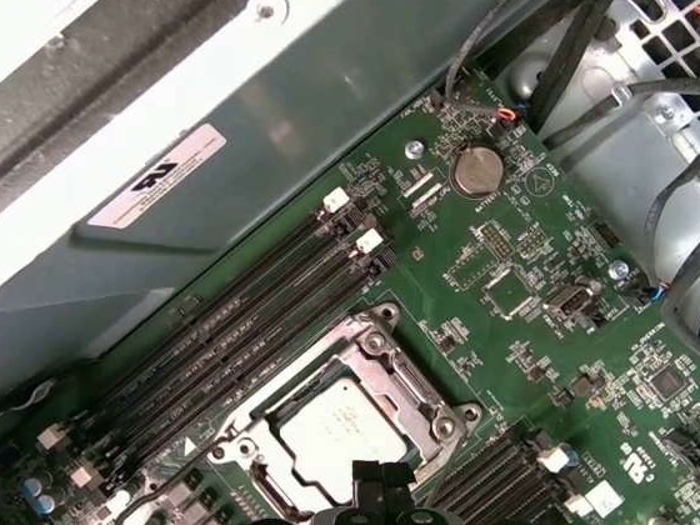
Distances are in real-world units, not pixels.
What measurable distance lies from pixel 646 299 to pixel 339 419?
132 mm

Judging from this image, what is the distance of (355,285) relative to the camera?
0.675 ft

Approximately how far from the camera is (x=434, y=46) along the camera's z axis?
171mm

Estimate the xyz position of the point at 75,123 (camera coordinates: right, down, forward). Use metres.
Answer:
(-0.034, -0.017, 0.061)

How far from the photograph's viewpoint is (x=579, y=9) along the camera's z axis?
0.715 feet

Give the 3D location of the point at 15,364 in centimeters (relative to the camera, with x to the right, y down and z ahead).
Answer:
(-10.3, 3.1, 14.9)

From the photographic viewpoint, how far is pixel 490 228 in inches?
8.28

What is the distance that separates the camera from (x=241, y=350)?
0.677ft

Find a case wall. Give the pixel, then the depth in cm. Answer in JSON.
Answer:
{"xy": [258, 129], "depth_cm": 11.6}

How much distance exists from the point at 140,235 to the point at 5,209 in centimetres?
6.1

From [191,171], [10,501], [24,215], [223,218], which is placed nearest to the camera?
[24,215]

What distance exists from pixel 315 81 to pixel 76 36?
6.7 centimetres

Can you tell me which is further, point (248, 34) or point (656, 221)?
point (656, 221)

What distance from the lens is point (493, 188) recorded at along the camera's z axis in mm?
204

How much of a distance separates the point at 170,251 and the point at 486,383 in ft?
0.457

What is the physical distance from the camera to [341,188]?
8.21 inches

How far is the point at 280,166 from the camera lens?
6.35 inches

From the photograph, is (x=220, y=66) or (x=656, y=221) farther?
(x=656, y=221)
